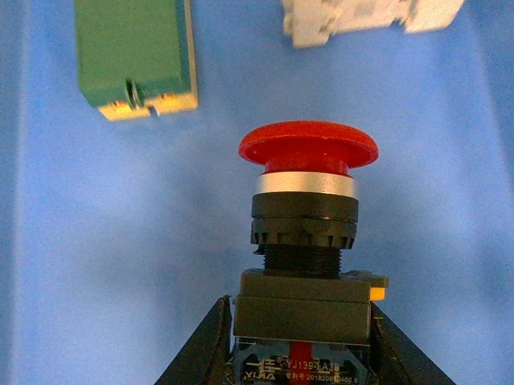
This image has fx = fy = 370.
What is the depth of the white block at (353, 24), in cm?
16.4
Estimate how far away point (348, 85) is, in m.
0.163
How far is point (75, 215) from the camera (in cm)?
16.1
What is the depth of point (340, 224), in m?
0.085
